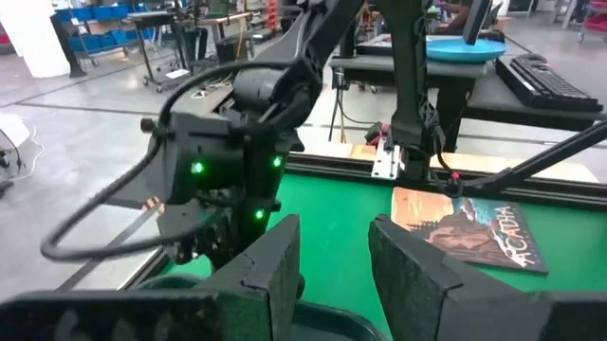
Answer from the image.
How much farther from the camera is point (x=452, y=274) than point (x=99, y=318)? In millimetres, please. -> 28 millimeters
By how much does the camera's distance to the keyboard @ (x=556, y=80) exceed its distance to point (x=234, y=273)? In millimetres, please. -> 795 millimeters
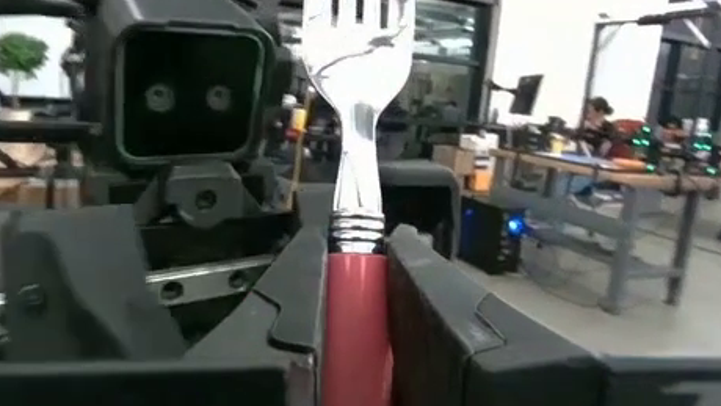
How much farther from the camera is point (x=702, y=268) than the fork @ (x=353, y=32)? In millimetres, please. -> 4175 millimeters
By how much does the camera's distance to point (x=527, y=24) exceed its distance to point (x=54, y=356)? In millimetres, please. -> 5516 millimeters
